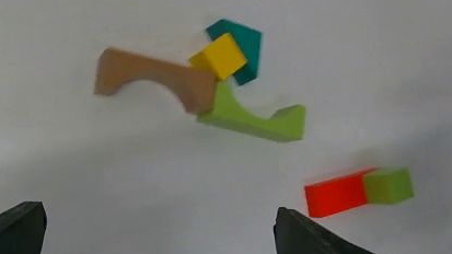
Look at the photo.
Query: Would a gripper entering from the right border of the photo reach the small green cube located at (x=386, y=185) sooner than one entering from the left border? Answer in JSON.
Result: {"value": "yes"}
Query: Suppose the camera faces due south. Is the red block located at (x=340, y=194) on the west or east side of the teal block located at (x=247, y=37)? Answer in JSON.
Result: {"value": "west"}
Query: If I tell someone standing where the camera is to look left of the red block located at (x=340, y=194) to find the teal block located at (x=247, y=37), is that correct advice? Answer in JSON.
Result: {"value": "yes"}
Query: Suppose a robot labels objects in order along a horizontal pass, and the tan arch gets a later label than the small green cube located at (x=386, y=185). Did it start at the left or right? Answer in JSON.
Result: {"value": "right"}
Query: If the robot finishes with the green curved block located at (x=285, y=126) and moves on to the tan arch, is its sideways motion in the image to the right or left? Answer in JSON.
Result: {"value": "left"}
